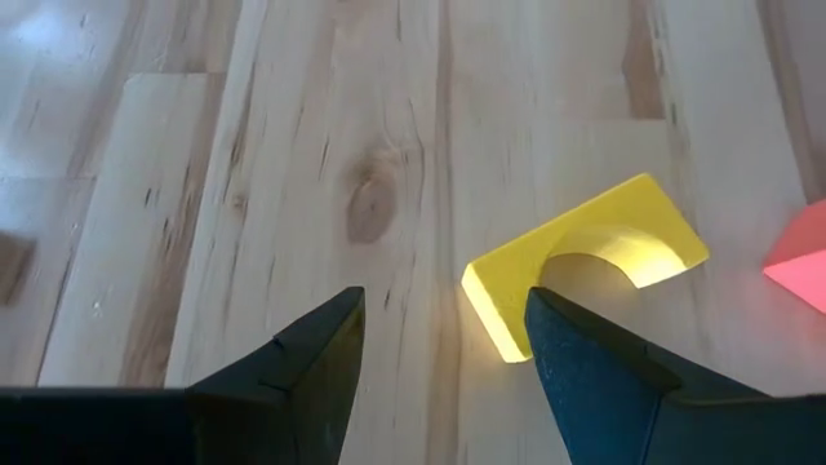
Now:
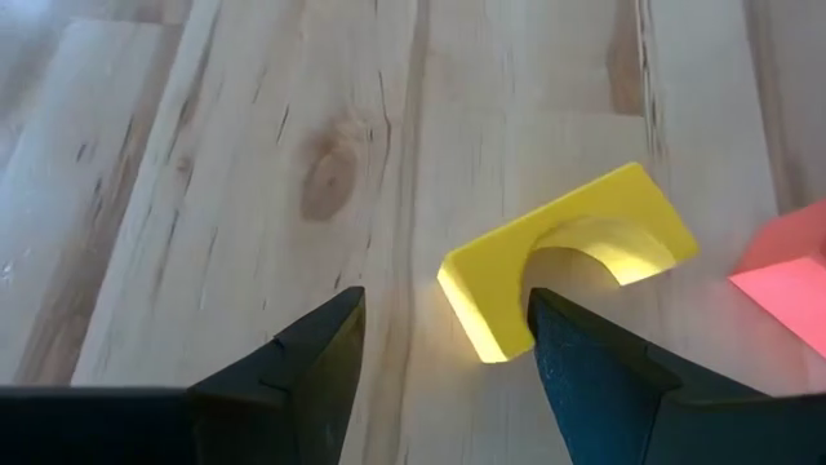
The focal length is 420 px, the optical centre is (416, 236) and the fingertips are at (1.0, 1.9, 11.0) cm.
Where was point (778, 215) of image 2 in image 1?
[807, 205]
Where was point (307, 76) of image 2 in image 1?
[343, 109]
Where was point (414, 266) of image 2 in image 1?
[455, 279]
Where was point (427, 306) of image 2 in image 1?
[465, 314]
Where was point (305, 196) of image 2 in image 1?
[350, 222]
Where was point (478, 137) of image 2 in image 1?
[506, 153]
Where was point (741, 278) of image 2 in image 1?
[773, 270]
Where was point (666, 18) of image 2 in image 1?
[679, 22]
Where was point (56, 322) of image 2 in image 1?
[141, 351]
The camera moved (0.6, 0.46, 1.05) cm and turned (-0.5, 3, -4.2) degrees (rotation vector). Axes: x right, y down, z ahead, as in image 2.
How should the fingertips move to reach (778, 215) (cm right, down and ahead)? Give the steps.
Same point in image 1: (807, 205)
Lens distortion: small
Corrected for the turn = (807, 205) rotated by (0.5, -3, 4.2) degrees = (769, 229)
Shift in y = 229 - 215 = 14 px
Pixels from centre = 229 - 236 = -7 px
Depth = (focal length * move down - pixels from centre * move ahead) / shift = (420 * 0.46 - (-7) * 1.05) / 14 = (193.2 - (-7.35)) / 14 = 200.55 / 14 = 14.3 cm
Right of the camera ≈ 12.6 cm
Down from the camera ≈ -0.7 cm
From the fingertips = (right, down, depth) - fingertips = (12.6, -0.7, 14.3) - (1.0, 1.9, 11.0) = (11.6, -2.6, 3.3) cm
Would closing now pinch that exact spot? no
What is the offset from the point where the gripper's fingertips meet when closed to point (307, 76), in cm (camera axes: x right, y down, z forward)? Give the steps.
Same point in image 1: (343, 109)
Lens distortion: small
Corrected for the turn = (343, 109) rotated by (0.5, -3, 4.2) degrees = (330, 98)
Shift in x = 330 - 307 = 23 px
Pixels from centre = 330 - 416 = -86 px
Depth = (focal length * move right - pixels from centre * move ahead) / shift = (420 * 0.6 - (-86) * 1.05) / 23 = (252 - (-90.3)) / 23 = 342.3 / 23 = 14.9 cm
Right of the camera = (x - centre x) * depth / focal length = (307 - 416) * 14.9 / 420 = -3.9 cm
Down from the camera = (y - centre y) * depth / focal length = (76 - 236) * 14.9 / 420 = -5.7 cm
From the fingertips = (right, down, depth) - fingertips = (-3.9, -5.7, 14.9) - (1.0, 1.9, 11.0) = (-4.9, -7.6, 3.9) cm
Would closing now pinch that exact spot? no
